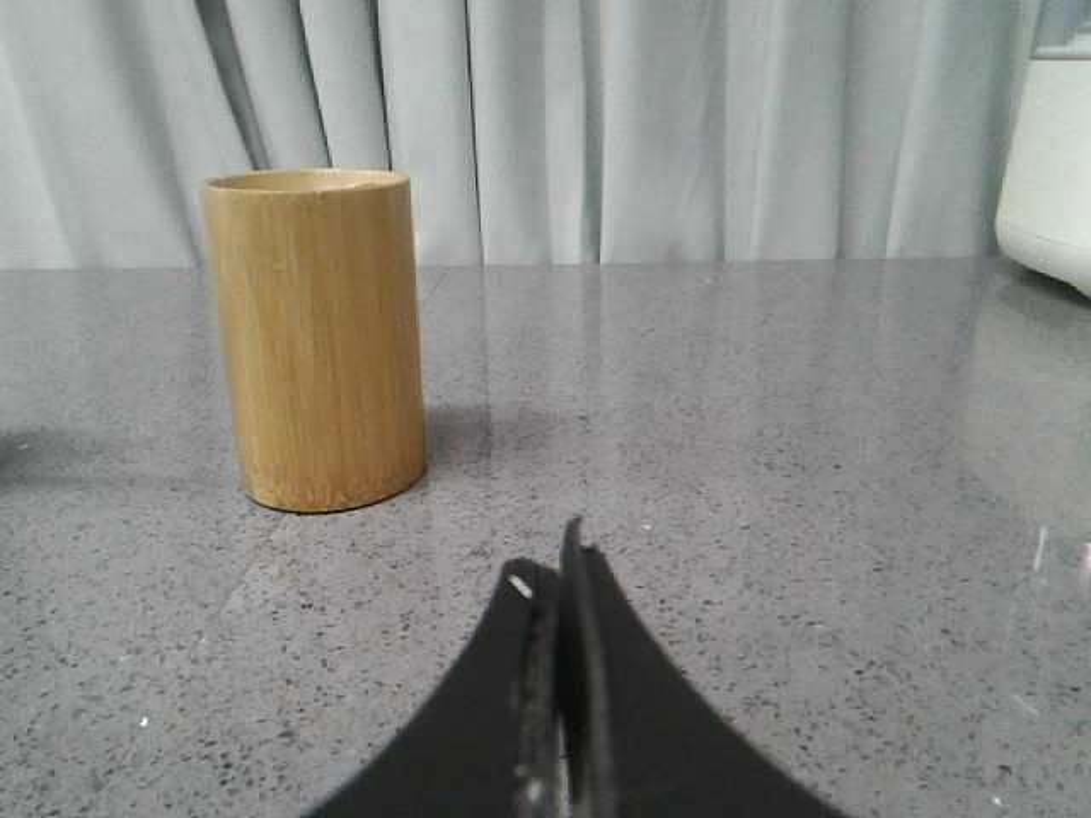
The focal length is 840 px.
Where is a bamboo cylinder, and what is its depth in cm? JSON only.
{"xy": [317, 336], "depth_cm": 32.1}
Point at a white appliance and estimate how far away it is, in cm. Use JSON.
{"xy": [1050, 144], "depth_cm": 59.3}
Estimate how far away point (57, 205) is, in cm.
76.5
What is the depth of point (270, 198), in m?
0.30
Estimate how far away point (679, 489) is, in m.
0.36
